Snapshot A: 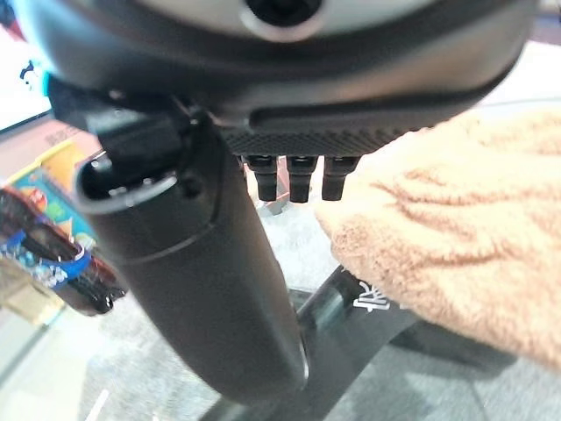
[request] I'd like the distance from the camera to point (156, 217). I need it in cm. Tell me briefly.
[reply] About 5.4 cm from the camera.
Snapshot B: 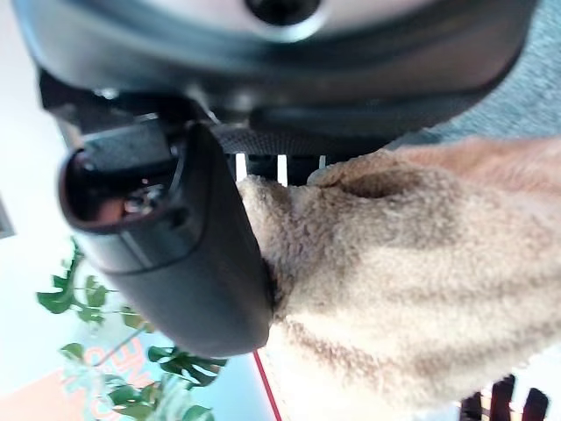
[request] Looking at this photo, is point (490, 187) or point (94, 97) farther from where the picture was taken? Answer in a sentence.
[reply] My answer is point (490, 187).
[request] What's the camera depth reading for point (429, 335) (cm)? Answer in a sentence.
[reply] It's 8.4 cm away.
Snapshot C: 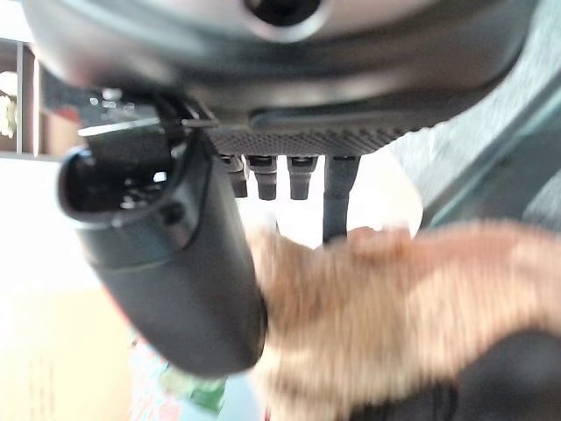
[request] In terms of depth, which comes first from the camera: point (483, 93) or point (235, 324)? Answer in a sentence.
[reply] That would be point (483, 93).
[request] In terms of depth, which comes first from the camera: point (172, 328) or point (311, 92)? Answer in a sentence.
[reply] It looks like point (311, 92) is nearer.
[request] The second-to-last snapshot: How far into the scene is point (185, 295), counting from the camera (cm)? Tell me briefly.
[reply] Roughly 6.8 cm.
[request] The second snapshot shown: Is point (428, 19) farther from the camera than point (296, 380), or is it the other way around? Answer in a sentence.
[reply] Point (296, 380) is the farther one.
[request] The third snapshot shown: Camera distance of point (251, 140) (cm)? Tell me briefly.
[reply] 7.4 cm or so.
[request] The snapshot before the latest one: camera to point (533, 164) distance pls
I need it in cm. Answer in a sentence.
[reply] It's about 10.0 cm away.
